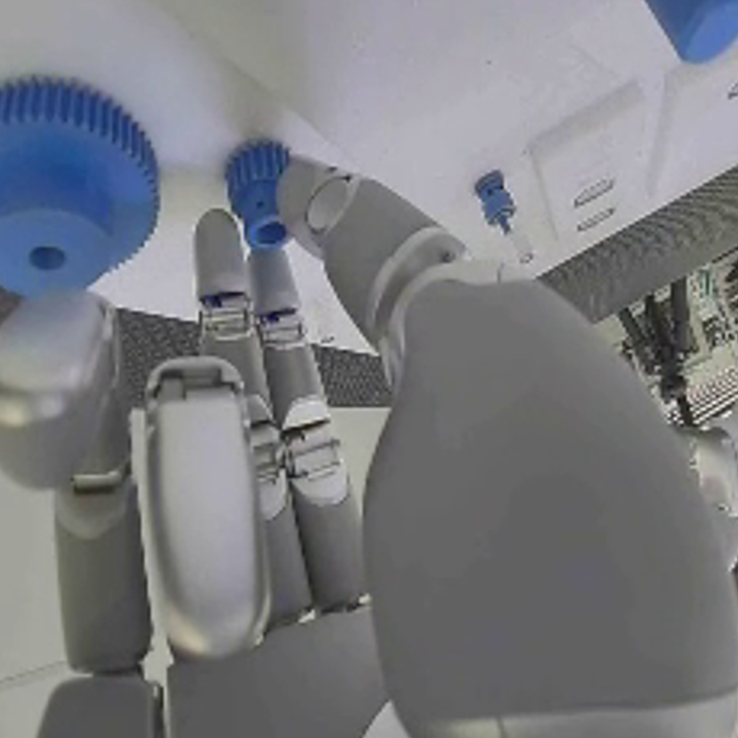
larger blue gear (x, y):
<46, 174>
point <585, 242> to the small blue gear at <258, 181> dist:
23 centimeters
